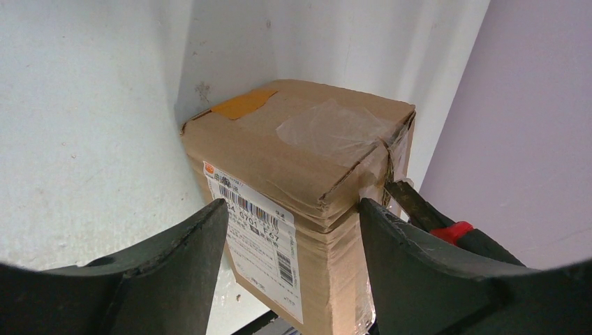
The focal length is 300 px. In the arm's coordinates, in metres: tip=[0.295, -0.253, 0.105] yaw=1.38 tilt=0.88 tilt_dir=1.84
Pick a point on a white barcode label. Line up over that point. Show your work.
White barcode label: at (255, 229)
Where the gripper would land: (293, 203)
Gap right in the picture ≈ -0.003 m
Gap up in the picture ≈ -0.034 m
Picture right, in the arm's axes = (cos(yaw), sin(yaw)) = (cos(1.38), sin(1.38)) = (0.190, 0.982)
Picture up, in the arm's axes = (-sin(yaw), cos(yaw)) = (-0.982, 0.190)
Move = gap right × picture right + gap up × picture up = -0.003 × (0.190, 0.982) + (-0.034) × (-0.982, 0.190) = (0.033, -0.009) m
Target = tip + move = (0.295, -0.253) + (0.033, -0.009) = (0.328, -0.262) m
Distance to move = √(0.033² + (-0.009)²) = 0.034 m
Lined up before moving (within 0.02 m)? 0.034 ≥ 0.02, so no
